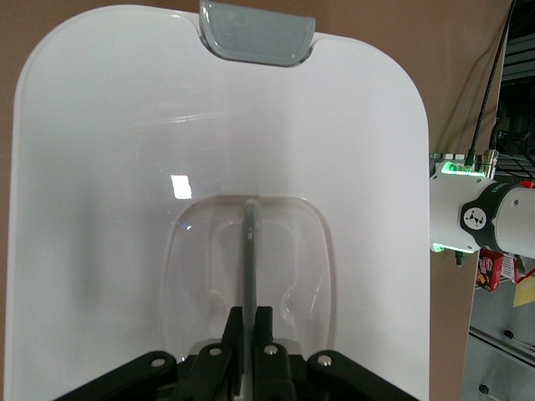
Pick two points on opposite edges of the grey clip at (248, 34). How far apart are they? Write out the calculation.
Real size ≈ 6.4 cm
Opposite edges: (199, 27), (311, 45)
Apparent size = sqrt((311 - 199)^2 + (45 - 27)^2) = 113 px
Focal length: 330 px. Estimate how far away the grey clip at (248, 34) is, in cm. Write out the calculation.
Distance from the camera = focal length * real size / apparent size = 330 * 6.4 / 113 = 18.7 cm
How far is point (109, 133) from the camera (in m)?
0.174
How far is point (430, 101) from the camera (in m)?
0.606
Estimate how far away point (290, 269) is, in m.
0.212
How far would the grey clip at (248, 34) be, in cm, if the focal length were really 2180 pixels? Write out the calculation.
Distance from the camera = focal length * real size / apparent size = 2180 * 6.4 / 113 = 123.5 cm
